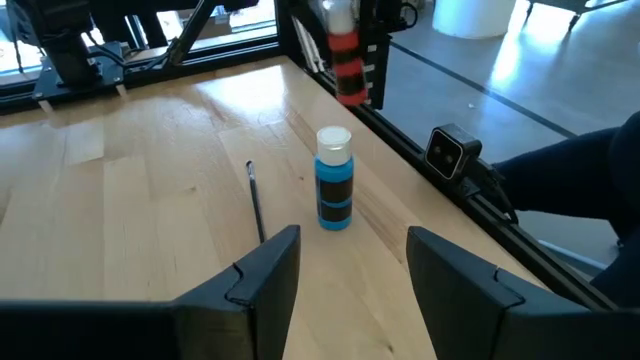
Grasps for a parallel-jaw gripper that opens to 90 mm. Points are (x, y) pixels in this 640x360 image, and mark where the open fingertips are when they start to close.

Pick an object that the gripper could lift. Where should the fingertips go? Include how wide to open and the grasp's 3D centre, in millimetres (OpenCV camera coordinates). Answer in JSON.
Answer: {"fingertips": [[306, 185], [365, 152]], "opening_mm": 65, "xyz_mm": [12, -12, 272]}

